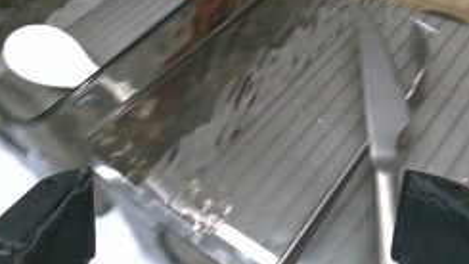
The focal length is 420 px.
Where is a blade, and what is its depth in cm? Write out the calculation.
Position in the image: (383, 104)
Edge pixels: (363, 88), (399, 84)
Size in the image = √((399 - 363)² + (88 - 84)²) = 36 px
Real size ≈ 2.1 cm
Depth = focal length · real size / size in the image = 420 · 2.1 / 36 = 24.5 cm
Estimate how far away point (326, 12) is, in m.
0.249
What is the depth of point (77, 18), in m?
0.326
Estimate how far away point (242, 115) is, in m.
0.229
